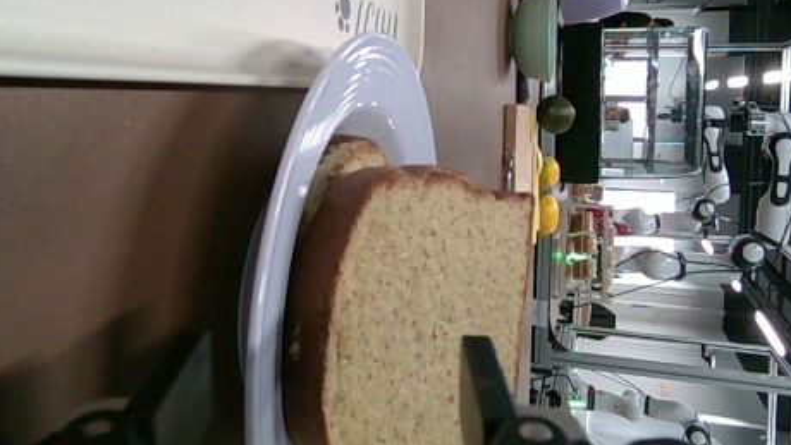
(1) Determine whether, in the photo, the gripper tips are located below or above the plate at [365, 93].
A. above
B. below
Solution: B. below
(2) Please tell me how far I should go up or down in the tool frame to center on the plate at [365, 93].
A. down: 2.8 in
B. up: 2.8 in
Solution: B. up: 2.8 in
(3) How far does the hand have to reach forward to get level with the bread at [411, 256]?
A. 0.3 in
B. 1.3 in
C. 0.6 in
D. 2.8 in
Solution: D. 2.8 in
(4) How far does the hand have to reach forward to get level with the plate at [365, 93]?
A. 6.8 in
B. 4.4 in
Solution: B. 4.4 in
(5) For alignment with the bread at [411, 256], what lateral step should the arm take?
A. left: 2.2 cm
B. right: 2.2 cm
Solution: B. right: 2.2 cm
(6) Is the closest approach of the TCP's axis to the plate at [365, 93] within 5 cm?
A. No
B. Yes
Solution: A. No
